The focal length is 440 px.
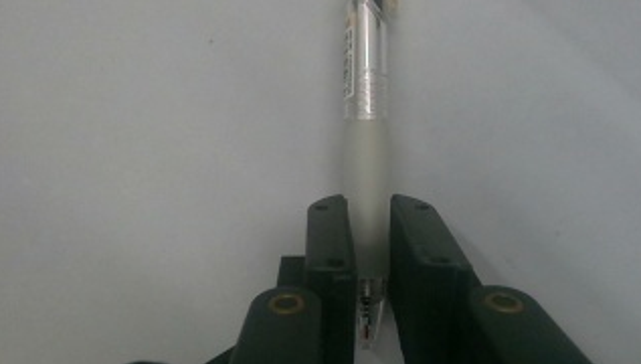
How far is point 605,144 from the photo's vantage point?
120mm

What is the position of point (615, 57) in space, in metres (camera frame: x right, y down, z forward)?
(0.084, -0.035, 0.127)

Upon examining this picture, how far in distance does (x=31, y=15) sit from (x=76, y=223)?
0.067 m

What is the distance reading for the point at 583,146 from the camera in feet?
0.394

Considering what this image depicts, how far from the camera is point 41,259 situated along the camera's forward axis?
11.3 centimetres

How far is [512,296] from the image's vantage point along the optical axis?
0.221 ft

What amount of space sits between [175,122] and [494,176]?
8.9 cm

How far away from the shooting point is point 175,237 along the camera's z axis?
115 millimetres

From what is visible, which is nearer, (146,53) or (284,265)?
(284,265)

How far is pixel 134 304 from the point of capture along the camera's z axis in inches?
4.34

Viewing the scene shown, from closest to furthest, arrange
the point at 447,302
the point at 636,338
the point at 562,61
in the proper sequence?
the point at 447,302 → the point at 636,338 → the point at 562,61

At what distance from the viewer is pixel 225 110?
124 mm

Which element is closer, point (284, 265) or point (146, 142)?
point (284, 265)

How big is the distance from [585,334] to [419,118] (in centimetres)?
6.9

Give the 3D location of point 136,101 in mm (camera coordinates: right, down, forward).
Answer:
(-52, -22, 125)

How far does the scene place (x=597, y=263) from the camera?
4.40 inches

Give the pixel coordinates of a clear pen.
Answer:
[367, 84]

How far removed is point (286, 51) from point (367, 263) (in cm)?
7.1
